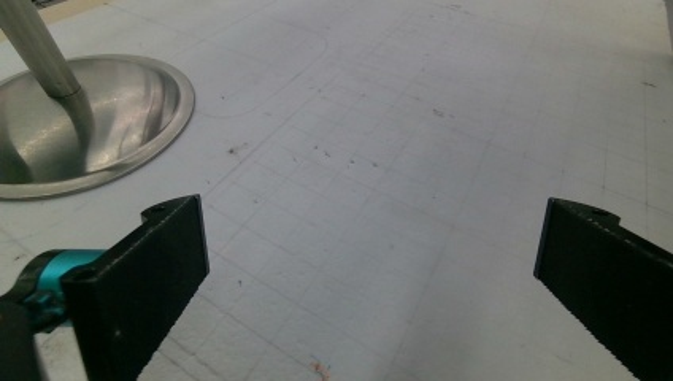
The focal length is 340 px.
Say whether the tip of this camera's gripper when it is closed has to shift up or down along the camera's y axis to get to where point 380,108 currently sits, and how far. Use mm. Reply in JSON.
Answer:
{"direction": "up", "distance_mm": 67}

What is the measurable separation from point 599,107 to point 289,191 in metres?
0.254

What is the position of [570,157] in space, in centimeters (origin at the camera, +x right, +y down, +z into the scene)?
(15.8, -2.1, 22.9)

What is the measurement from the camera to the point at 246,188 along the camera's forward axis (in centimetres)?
19.7

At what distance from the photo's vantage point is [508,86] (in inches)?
11.14

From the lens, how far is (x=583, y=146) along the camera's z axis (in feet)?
0.777

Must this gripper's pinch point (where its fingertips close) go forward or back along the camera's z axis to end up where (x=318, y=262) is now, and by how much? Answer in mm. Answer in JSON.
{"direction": "forward", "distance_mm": 55}

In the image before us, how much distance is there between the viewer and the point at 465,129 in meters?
0.244

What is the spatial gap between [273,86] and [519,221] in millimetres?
197

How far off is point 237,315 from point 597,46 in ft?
1.331

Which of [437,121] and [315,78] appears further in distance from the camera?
[315,78]

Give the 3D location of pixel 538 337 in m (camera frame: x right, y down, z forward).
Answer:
(0.089, 0.064, 0.148)

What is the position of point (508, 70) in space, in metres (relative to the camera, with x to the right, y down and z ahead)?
(0.152, -0.104, 0.299)

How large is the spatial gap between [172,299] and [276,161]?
14.0 centimetres

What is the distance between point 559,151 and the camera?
0.763 feet

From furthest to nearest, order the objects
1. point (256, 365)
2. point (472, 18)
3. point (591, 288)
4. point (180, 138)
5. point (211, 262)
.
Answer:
point (472, 18) > point (180, 138) > point (211, 262) > point (256, 365) > point (591, 288)

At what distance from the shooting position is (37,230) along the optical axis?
170 mm

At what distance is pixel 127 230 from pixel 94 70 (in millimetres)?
154

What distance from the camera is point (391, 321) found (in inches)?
5.90

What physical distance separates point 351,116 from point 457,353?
0.540 ft

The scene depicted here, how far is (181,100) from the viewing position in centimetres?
24.2

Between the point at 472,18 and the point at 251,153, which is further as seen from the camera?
the point at 472,18

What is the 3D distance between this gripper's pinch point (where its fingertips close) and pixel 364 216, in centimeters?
7.6

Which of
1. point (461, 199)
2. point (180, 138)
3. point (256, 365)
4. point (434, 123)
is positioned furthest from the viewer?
point (434, 123)

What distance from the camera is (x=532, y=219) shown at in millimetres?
192

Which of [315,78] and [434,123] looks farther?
[315,78]

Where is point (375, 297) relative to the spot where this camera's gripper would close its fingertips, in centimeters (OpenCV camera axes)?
(0.8, 4.3, 4.4)
